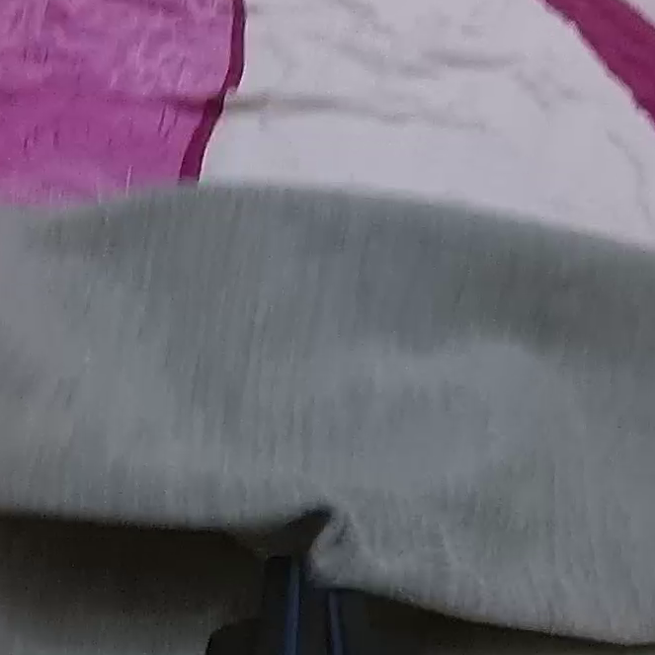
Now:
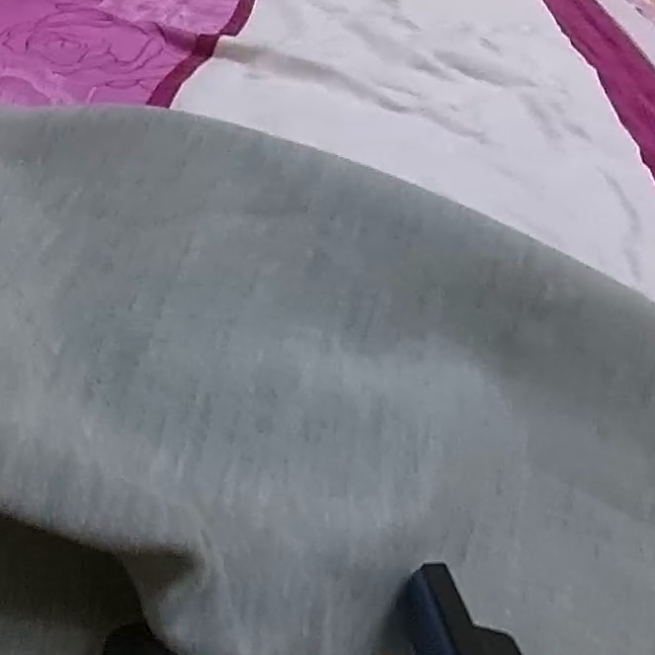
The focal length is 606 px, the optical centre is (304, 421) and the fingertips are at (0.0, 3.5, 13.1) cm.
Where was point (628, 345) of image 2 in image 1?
[647, 296]
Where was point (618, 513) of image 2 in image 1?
out of view
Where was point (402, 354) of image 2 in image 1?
[452, 345]
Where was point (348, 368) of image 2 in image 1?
[410, 366]
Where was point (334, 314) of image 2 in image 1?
[389, 327]
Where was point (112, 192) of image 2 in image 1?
[180, 263]
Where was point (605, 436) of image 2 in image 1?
[642, 377]
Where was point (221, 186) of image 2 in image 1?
[269, 239]
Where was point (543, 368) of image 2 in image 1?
[576, 331]
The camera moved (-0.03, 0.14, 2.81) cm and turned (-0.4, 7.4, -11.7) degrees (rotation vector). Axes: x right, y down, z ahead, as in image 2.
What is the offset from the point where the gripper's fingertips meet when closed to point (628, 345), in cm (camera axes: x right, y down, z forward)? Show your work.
Same point in image 1: (647, 296)
Lens distortion: too large to triangulate
Estimated depth ≈ 16.6 cm
Right of the camera ≈ 10.0 cm
Down from the camera ≈ -2.3 cm
Offset = (right, down, depth) − fingertips = (10.0, -2.3, 16.6) − (0.0, 3.5, 13.1) = (10.0, -5.8, 3.5) cm
Between the fingers? no
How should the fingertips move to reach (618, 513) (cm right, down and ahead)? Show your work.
Same point in image 1: out of view, so can't triangulate
Estimated depth ≈ 15.7 cm
Right of the camera ≈ 9.1 cm
Down from the camera ≈ 2.7 cm
Offset = (right, down, depth) − fingertips = (9.1, 2.7, 15.7) − (0.0, 3.5, 13.1) = (9.1, -0.8, 2.6) cm
Between the fingers? no
